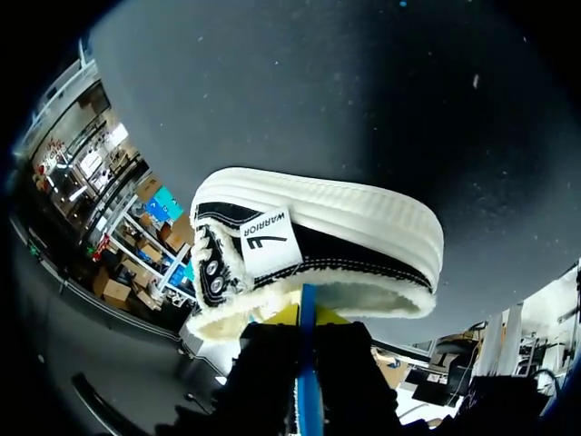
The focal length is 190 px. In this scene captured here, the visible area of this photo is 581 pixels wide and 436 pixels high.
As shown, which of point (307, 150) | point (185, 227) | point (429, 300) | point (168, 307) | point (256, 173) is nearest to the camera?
point (429, 300)

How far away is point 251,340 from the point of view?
6.7 cm

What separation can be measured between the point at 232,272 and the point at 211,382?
13.552 ft

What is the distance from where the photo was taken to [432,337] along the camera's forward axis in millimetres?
270

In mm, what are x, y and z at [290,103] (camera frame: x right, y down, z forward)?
(-6, -65, 80)

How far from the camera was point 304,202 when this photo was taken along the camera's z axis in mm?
108

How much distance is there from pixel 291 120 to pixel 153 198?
1.424 meters

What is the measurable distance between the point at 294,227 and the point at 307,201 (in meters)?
0.017

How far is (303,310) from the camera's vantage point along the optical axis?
89 mm

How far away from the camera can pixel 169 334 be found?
2900mm

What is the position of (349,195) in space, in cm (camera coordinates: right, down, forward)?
(2.5, -2.0, 10.1)

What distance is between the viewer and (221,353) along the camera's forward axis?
9.621ft

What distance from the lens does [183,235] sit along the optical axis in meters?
1.435

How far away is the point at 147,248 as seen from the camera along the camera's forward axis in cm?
191.2

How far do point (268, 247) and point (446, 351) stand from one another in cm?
262.6

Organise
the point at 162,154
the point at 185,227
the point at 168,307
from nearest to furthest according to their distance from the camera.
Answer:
the point at 162,154 < the point at 185,227 < the point at 168,307

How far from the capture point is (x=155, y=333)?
2.544 m

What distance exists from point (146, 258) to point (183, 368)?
2.539m

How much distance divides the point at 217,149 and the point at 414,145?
15.0 cm

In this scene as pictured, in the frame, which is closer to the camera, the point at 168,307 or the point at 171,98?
the point at 171,98

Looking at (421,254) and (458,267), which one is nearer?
(421,254)

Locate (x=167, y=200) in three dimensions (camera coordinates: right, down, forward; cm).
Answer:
(-99.6, -23.3, 112.5)

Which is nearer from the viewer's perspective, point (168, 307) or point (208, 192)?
point (208, 192)
